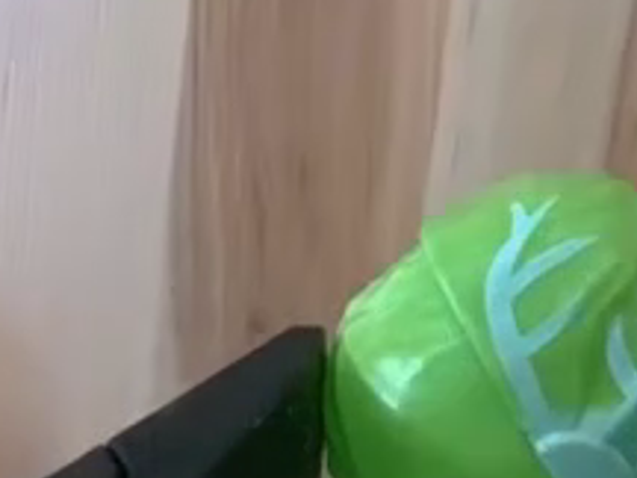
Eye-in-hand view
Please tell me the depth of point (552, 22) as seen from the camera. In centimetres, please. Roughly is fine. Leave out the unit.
14
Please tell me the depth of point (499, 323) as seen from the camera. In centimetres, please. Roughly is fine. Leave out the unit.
9
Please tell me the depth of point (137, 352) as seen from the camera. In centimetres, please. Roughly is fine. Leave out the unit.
17
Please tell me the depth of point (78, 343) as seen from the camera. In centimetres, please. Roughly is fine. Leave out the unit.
17
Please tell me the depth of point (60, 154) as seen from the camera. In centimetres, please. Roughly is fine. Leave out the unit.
17
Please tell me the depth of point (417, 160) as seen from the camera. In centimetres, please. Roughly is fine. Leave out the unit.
15
